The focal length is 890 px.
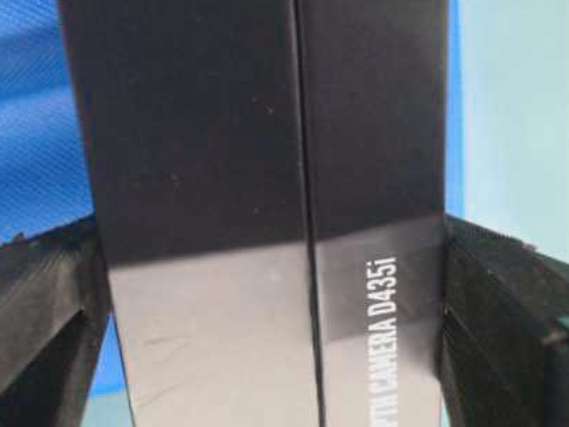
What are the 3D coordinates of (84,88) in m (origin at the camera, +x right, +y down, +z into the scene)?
(-0.027, -0.017, 0.121)

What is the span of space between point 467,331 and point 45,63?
0.119 metres

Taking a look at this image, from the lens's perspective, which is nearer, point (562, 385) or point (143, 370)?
point (562, 385)

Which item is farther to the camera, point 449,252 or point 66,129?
point 66,129

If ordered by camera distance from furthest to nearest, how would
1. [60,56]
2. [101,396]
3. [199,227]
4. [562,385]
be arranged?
1. [101,396]
2. [60,56]
3. [199,227]
4. [562,385]

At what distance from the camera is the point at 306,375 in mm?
149

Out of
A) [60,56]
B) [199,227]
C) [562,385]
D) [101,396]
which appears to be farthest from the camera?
[101,396]

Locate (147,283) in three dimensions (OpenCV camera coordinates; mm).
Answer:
(-21, 11, 136)

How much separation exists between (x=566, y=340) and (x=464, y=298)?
39 mm

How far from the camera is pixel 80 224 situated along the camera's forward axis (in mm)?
155

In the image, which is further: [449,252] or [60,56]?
[60,56]

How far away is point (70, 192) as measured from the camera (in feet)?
0.717

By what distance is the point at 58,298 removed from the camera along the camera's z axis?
0.139m

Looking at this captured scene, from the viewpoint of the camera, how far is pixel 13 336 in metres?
0.122

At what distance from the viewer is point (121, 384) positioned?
24.7cm

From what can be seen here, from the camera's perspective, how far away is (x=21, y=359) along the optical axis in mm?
129

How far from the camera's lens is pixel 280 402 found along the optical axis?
0.150m

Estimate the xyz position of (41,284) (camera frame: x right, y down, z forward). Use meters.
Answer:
(-0.036, 0.011, 0.132)

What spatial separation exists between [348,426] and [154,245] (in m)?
0.049

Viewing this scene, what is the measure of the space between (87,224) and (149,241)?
2.7 cm

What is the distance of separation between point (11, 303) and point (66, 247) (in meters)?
0.022

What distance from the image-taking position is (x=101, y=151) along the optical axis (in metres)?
0.126
